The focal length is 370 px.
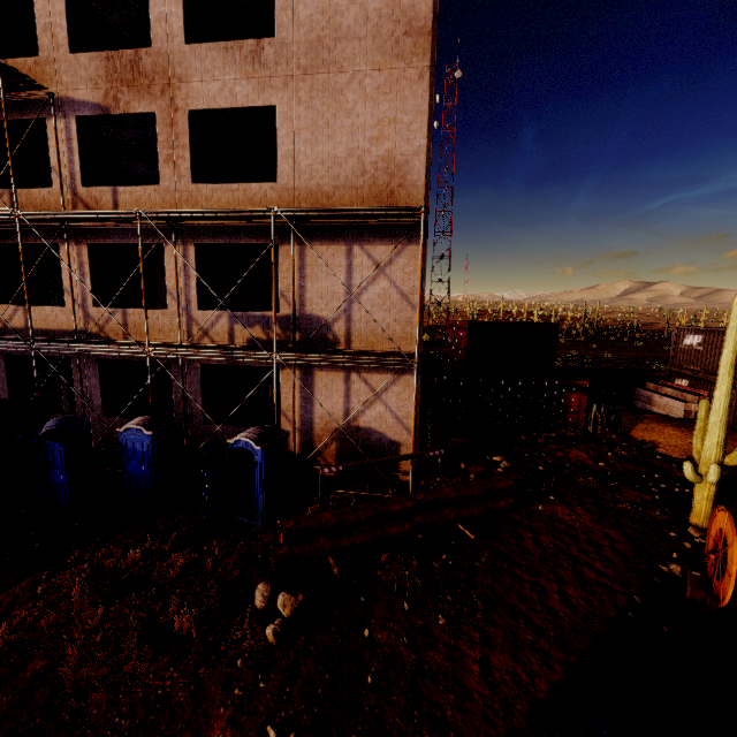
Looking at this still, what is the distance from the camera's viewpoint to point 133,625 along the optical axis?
21.3 feet

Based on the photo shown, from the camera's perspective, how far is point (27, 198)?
12773 millimetres

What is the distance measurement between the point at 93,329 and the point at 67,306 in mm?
1262

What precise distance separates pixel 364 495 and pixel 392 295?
20.4 feet

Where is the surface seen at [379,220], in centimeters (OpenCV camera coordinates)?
(33, -441, 1098)

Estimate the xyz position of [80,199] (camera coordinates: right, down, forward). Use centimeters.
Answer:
(-979, -572, 1250)

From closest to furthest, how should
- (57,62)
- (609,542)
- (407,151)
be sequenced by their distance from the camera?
(609,542)
(407,151)
(57,62)

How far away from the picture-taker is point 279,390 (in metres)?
20.9

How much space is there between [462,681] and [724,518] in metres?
5.85

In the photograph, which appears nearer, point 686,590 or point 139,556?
point 686,590

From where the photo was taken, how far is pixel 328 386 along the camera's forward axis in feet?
40.2

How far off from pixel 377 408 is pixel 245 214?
6.90m

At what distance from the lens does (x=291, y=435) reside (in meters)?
12.7

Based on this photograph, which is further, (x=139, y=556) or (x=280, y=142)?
(x=280, y=142)

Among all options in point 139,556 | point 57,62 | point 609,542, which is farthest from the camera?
point 57,62

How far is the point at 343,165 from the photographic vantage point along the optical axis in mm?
11109

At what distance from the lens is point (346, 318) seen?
38.8 feet

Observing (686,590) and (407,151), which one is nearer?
(686,590)

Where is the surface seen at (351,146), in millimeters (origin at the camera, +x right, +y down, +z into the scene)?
(-498, -6617, 11000)

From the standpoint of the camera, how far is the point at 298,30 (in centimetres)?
1072

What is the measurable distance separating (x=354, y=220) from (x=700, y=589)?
11849mm

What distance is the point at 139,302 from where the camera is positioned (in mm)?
21000

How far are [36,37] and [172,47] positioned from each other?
893 centimetres
